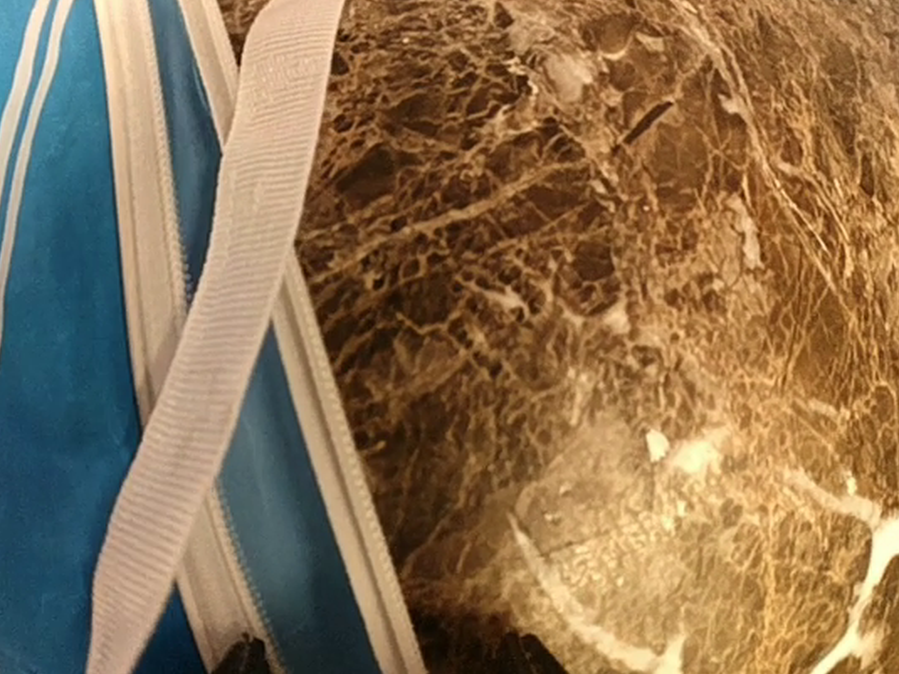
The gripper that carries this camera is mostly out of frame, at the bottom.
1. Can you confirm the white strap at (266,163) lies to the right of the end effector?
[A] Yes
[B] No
B
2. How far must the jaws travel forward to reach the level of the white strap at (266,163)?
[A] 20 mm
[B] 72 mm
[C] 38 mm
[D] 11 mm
C
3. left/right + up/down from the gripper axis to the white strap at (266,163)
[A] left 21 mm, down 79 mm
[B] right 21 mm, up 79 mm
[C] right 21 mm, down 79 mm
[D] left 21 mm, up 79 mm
D
